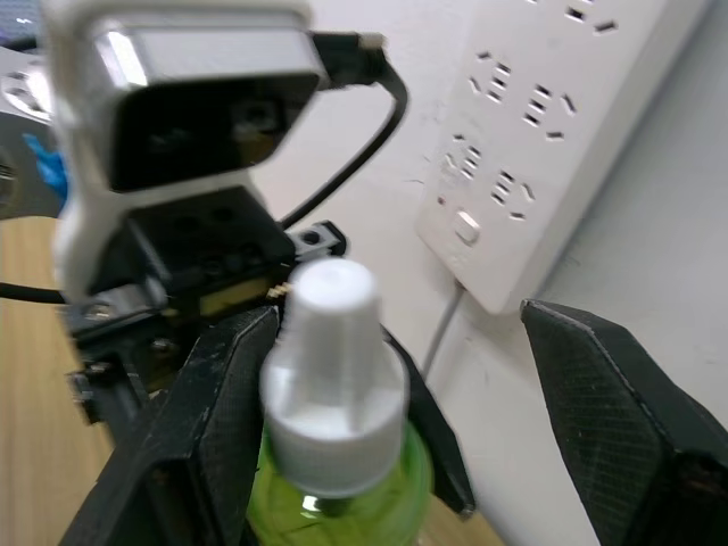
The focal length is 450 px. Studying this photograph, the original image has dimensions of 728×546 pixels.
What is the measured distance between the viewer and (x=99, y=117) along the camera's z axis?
8.4 cm

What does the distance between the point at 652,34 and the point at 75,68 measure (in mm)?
169

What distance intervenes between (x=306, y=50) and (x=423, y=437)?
3.82 inches

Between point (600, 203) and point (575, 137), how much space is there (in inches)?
1.77

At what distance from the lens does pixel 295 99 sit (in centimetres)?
10.1

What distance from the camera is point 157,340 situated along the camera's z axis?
0.372 ft

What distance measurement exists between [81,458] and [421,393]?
320mm

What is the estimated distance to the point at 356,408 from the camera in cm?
7.8

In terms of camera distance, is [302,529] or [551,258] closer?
[302,529]

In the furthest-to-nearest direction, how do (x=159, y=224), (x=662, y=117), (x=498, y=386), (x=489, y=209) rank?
1. (x=498, y=386)
2. (x=489, y=209)
3. (x=662, y=117)
4. (x=159, y=224)

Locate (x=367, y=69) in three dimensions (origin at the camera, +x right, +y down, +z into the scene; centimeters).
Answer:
(0.1, -5.7, 12.6)

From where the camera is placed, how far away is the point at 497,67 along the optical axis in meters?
0.201

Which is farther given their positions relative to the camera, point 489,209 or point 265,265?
point 489,209

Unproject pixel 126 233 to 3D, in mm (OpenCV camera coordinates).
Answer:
(-63, -10, 117)

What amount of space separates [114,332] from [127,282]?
1.9 cm

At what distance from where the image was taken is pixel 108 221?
0.118 metres

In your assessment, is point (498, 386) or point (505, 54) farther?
point (498, 386)

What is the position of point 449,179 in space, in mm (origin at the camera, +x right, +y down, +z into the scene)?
(47, -50, 244)

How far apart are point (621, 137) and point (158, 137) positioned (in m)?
0.169

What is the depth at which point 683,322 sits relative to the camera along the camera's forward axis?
18.9cm

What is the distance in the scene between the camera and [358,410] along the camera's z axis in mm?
78

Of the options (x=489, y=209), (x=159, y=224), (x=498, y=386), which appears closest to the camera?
(x=159, y=224)

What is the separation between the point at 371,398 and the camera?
7.9 centimetres
